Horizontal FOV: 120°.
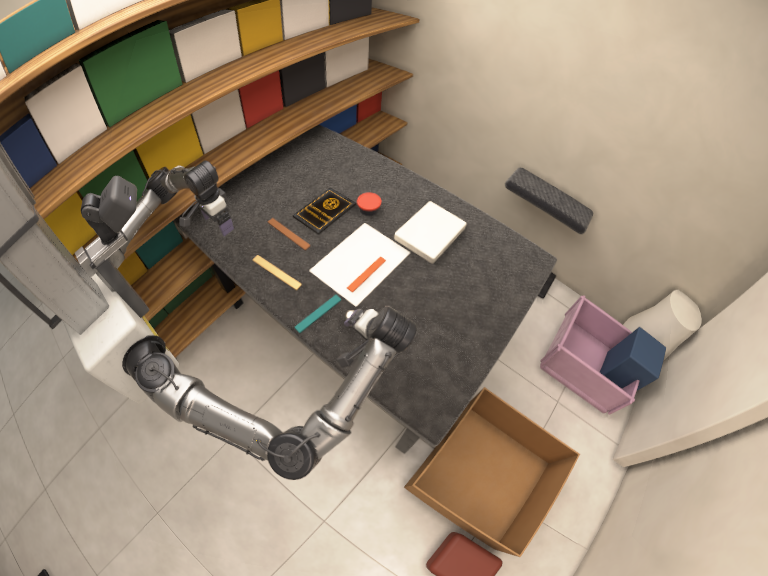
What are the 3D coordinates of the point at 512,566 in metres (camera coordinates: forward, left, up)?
(1.306, -0.606, -1.314)

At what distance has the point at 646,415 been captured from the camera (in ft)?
5.035

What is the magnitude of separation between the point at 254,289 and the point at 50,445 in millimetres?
1784

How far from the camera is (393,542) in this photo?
4.512 ft

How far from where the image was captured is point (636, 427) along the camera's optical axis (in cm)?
155.9

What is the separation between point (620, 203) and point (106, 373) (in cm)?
217.0

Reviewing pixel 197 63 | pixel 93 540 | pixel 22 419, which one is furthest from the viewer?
pixel 22 419

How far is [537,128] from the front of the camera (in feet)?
5.365

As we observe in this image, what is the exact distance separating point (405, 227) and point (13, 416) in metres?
2.720

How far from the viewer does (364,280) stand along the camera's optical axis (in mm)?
1249

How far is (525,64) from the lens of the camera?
1.431m

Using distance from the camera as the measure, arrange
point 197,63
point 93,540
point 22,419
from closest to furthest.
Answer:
point 197,63 < point 93,540 < point 22,419

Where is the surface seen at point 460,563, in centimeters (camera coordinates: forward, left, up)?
(121.8, -32.2, -116.1)

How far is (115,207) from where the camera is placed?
58.2 centimetres

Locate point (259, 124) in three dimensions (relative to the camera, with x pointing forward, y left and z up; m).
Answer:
(1.509, 0.574, 0.754)

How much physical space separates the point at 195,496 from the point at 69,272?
1.353 metres

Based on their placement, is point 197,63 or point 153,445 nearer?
point 197,63

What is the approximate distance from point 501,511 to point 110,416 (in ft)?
6.901

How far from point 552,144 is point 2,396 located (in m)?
3.790

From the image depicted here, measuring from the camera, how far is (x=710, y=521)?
73.8 cm

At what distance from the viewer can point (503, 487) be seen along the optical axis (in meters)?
1.521

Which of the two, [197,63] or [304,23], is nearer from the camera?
[197,63]

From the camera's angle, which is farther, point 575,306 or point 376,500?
point 575,306
